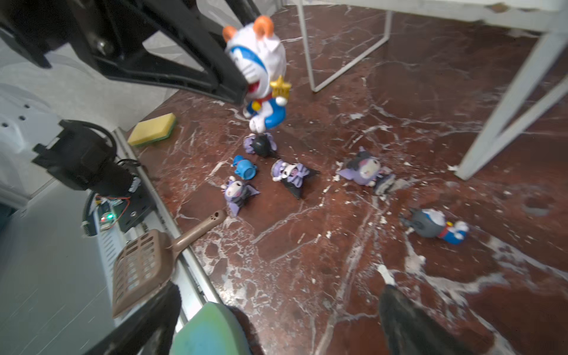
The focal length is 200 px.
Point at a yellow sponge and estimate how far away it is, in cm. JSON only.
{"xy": [152, 130], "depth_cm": 50.4}
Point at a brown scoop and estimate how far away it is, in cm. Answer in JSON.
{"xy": [144, 263], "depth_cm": 29.0}
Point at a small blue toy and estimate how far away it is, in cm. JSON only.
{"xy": [245, 170], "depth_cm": 32.8}
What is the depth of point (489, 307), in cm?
18.0
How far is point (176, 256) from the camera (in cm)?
30.6
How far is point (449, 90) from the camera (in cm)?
31.7
